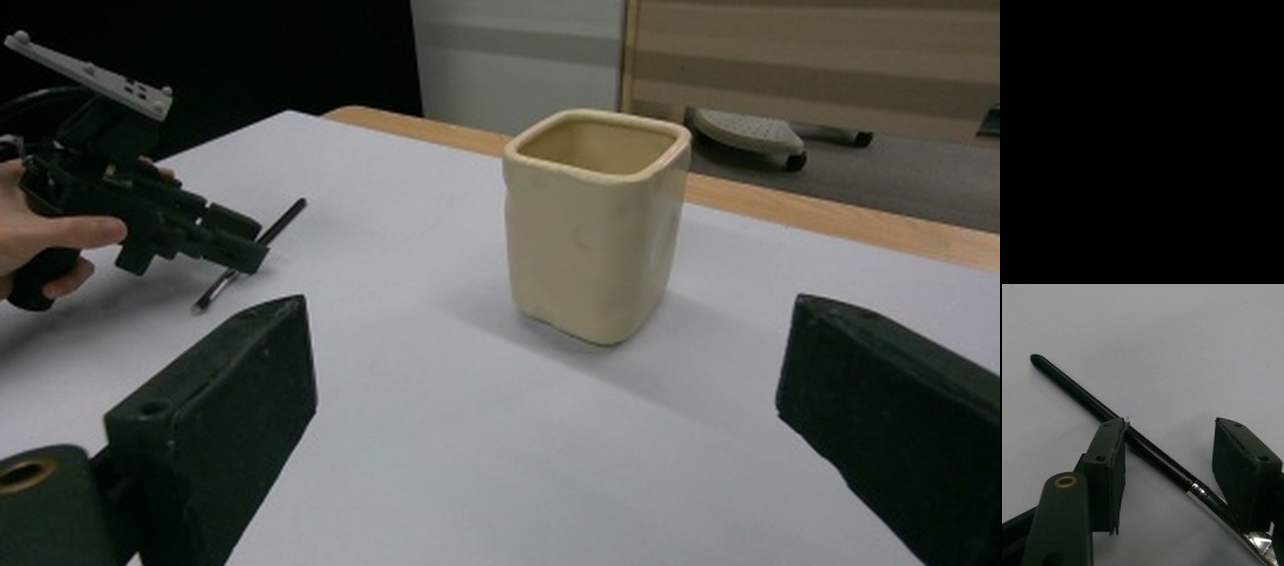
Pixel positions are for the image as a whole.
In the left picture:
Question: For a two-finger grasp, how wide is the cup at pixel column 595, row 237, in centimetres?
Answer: About 9.6 centimetres, judging by the image.

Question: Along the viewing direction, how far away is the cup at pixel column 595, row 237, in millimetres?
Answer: It's 243 millimetres away.

